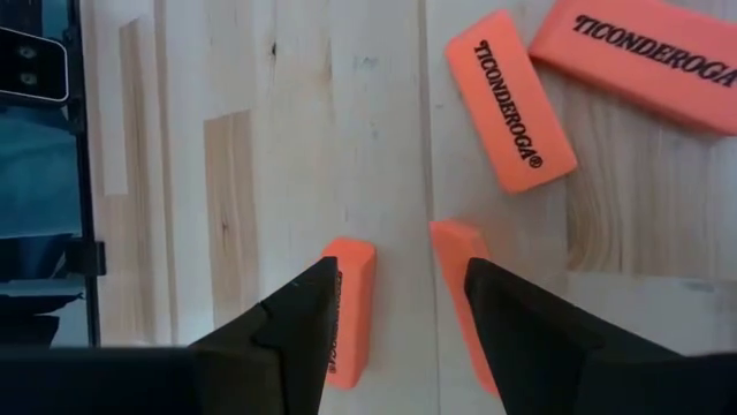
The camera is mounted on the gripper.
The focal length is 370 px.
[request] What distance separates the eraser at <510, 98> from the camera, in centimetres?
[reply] 11.3 cm.
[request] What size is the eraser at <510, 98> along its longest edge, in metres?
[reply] 0.055 m.
